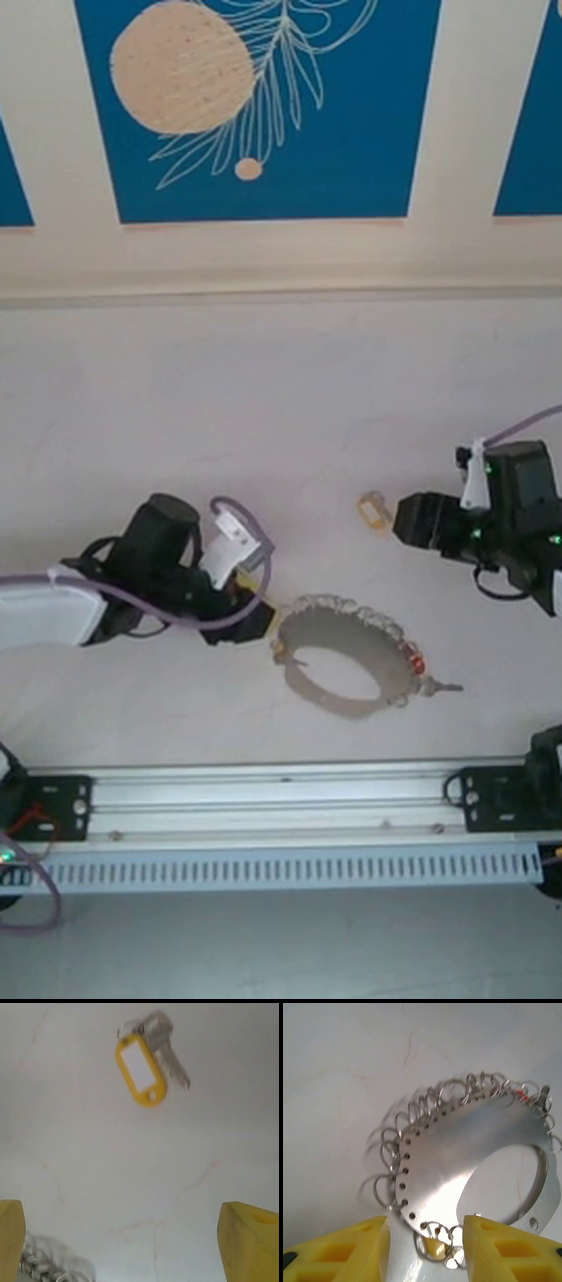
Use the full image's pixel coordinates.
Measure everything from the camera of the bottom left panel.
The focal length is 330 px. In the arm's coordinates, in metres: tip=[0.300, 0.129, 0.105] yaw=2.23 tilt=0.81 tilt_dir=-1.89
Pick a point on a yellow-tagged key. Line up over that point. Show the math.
Yellow-tagged key: pixel (142, 1069)
Where the gripper would land: (208, 1189)
Offset right in the picture ≈ -0.036 m
Offset up in the picture ≈ 0.070 m
Picture right, in the arm's axes = (cos(yaw), sin(yaw)) = (cos(2.23), sin(2.23)) = (-0.612, 0.790)
Picture up, in the arm's axes = (-sin(yaw), cos(yaw)) = (-0.790, -0.612)
Move = offset right * picture right + offset up * picture up = -0.036 * (-0.612, 0.790) + 0.070 * (-0.790, -0.612) = (-0.033, -0.071) m
Target = tip + move = (0.300, 0.129) + (-0.033, -0.071) = (0.267, 0.058) m
Distance to move = sqrt((-0.033)^2 + (-0.071)^2) = 0.078 m
Already lined up (within 0.02 m)? 0.078 >= 0.02, so no
